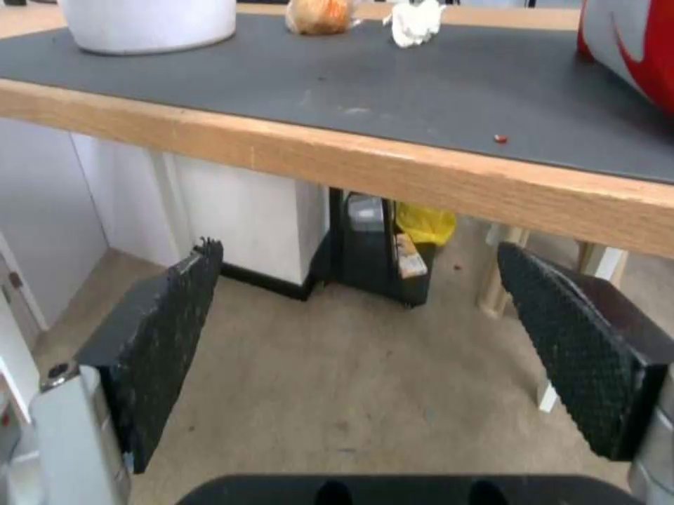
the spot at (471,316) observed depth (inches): 48.7
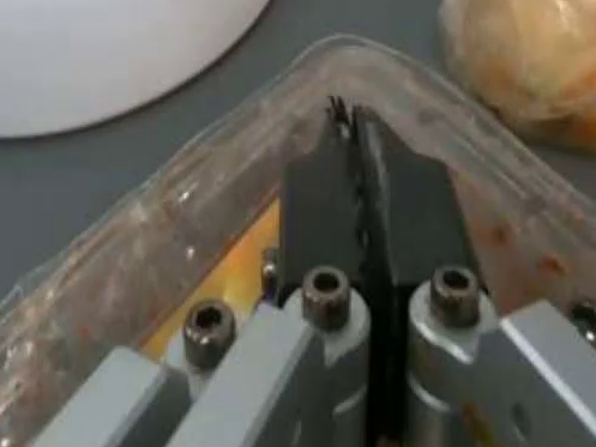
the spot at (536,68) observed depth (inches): 6.9
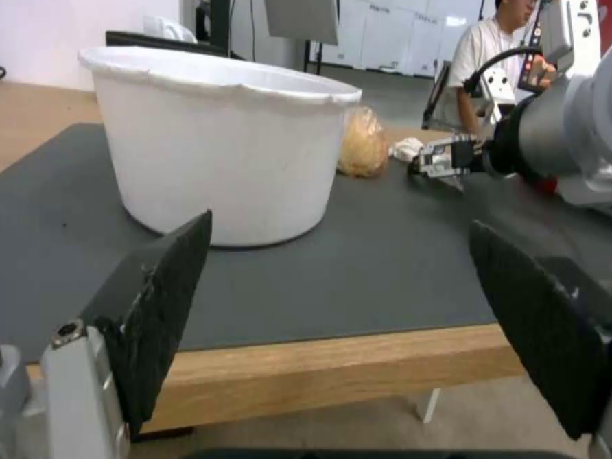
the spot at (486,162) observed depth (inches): 15.2
